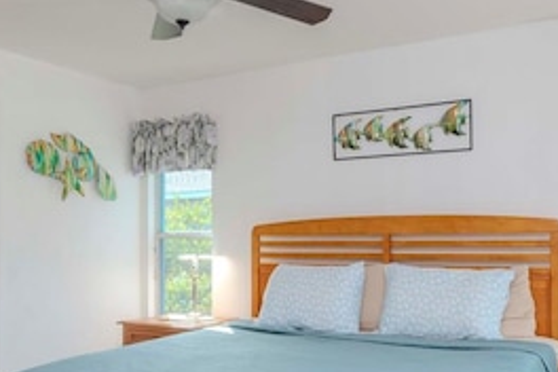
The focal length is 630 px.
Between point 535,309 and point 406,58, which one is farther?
point 406,58

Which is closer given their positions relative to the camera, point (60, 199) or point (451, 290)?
point (451, 290)

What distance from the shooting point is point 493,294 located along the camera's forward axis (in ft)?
10.5

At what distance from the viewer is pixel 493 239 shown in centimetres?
363

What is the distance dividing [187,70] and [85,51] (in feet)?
2.51

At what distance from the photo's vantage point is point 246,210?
464 cm

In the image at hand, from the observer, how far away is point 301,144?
445 centimetres

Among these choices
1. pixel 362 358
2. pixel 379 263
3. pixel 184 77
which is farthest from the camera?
pixel 184 77

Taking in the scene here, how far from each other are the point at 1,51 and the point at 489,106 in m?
3.09

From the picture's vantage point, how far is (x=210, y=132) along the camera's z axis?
4779 mm

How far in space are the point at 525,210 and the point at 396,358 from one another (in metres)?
1.40

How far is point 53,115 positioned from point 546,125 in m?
3.25

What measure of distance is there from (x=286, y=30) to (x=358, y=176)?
3.44 ft

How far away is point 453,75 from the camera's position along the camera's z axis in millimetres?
3906

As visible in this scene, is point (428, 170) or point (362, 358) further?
point (428, 170)

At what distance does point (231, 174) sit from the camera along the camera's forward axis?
4.74 meters

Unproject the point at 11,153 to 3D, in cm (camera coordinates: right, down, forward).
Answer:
(-176, -20, 422)

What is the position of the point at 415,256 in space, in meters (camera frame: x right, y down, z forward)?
(0.83, 0.44, 3.81)

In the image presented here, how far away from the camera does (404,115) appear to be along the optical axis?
4038 millimetres

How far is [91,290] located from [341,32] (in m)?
2.60

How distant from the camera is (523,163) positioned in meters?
3.65

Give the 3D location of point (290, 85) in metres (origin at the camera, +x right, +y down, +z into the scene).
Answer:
(0.08, -0.69, 4.52)

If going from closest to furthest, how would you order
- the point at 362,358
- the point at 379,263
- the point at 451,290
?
the point at 362,358 < the point at 451,290 < the point at 379,263
